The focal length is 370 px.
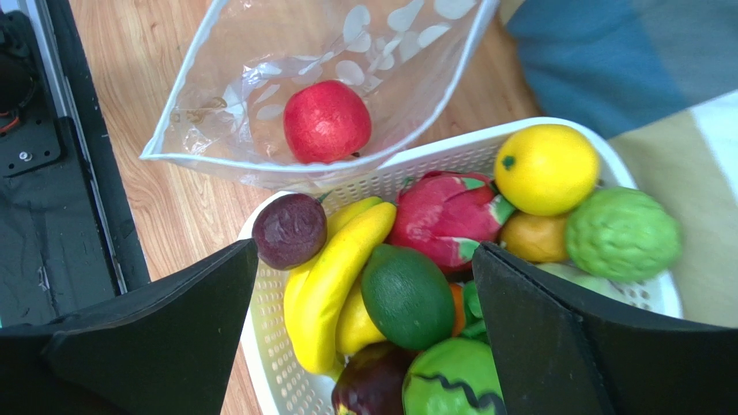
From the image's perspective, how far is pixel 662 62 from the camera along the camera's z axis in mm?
280

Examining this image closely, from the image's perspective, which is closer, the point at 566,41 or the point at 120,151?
the point at 566,41

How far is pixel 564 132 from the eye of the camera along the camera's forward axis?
30.0 cm

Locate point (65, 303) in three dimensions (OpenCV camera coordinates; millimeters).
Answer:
(-319, 104, 392)

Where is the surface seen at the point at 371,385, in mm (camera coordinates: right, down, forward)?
(5, 134, 278)

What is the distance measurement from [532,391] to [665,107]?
0.943 ft

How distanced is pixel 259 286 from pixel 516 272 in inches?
10.41

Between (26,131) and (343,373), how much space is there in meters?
0.443

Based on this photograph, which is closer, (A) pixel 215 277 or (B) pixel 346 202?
(A) pixel 215 277

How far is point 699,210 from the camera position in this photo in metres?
0.273

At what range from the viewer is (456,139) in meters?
0.329

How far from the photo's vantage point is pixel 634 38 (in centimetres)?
29.2

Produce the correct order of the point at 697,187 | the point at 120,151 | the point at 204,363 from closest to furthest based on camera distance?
1. the point at 204,363
2. the point at 697,187
3. the point at 120,151

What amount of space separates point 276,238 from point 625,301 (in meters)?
0.313

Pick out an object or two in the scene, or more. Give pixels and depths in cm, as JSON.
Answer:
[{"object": "smooth green fruit", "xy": [407, 294], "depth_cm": 27.1}, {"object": "purple fruit", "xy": [290, 229], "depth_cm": 28.8}, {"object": "bumpy green fruit", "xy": [622, 233], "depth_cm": 26.8}, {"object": "red apple", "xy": [327, 121], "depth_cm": 30.7}, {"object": "basket", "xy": [407, 165], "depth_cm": 33.4}, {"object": "striped green ball", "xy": [451, 380], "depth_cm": 23.3}]

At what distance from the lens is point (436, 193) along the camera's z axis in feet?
1.045

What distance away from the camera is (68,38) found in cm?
45.3

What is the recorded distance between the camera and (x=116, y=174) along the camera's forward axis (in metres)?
0.424
